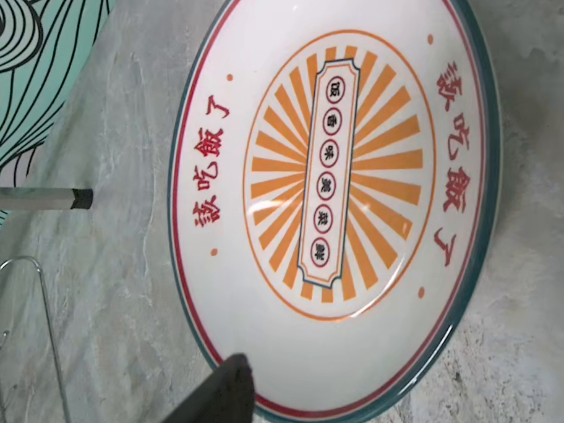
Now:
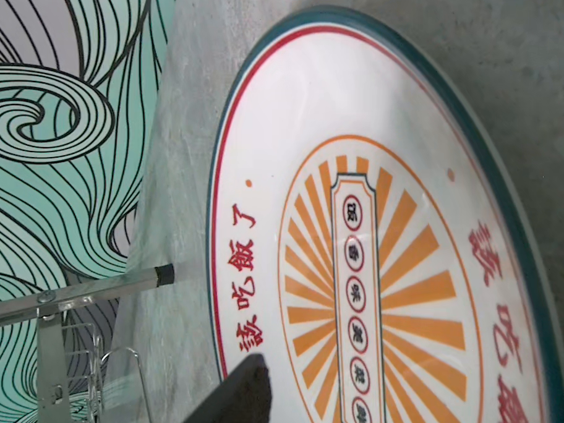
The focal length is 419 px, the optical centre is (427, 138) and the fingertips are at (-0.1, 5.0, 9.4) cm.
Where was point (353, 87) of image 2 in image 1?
out of view
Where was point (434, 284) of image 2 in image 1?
[402, 127]
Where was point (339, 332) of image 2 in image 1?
[306, 189]
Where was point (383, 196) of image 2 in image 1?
[367, 72]
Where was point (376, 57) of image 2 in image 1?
out of view
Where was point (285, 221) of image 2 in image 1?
[261, 110]
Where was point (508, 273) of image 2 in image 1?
[469, 89]
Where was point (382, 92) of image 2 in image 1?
out of view
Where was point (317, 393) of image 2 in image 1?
[274, 249]
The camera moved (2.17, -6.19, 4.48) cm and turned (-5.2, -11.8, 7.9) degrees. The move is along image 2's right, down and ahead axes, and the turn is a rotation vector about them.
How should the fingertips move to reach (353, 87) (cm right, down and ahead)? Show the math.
Match in image 1: out of view, so can't triangulate
Depth by eye ≈ 14.0 cm
Right of the camera = (x - centre x) · depth / focal length = (353 - 427) · 14.0 / 419 = -2.5 cm
Down from the camera = (y - centre y) · depth / focal length = (87 - 138) · 14.0 / 419 = -1.7 cm
Offset = (right, down, depth) - fingertips = (-2.5, -1.7, 14.0) - (-0.1, 5.0, 9.4) = (-2.4, -6.7, 4.6) cm
Between the fingers? no
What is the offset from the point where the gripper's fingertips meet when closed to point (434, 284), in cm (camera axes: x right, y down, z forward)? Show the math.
Match in image 1: (402, 127)
Lens distortion: small
With the camera's turn undone = (402, 127) rotated by (5.2, 11.8, -7.9) degrees = (485, 86)
Shift in y = 86 - 284 = -198 px
Pixels from centre = 86 - 138 = -52 px
Depth = (focal length · move down - pixels from centre · move ahead) / shift = (419 · (-6.19) - (-52) · 4.48) / (-198) = (-2593.61 - (-232.96)) / (-198) = -2360.65 / (-198) = 11.9 cm
Right of the camera ≈ 0.2 cm
Down from the camera ≈ 3.9 cm
Offset = (right, down, depth) - fingertips = (0.2, 3.9, 11.9) - (-0.1, 5.0, 9.4) = (0.3, -1.1, 2.5) cm
Between the fingers? no
